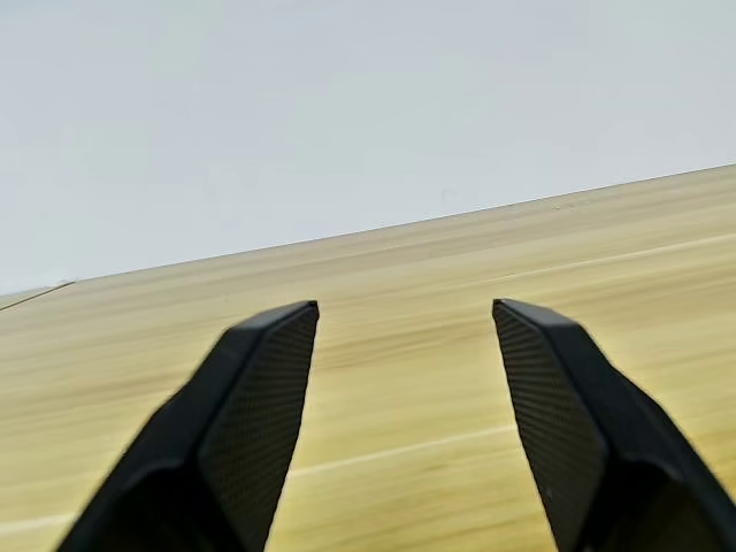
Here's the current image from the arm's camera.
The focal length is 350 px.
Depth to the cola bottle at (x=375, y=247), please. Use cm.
Not visible
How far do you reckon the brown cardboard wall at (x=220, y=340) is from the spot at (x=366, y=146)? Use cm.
Not in view
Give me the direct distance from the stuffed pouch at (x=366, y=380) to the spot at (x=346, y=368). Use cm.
Can't see any stuffed pouch
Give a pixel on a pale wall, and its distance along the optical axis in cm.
(x=344, y=102), 51.2 cm
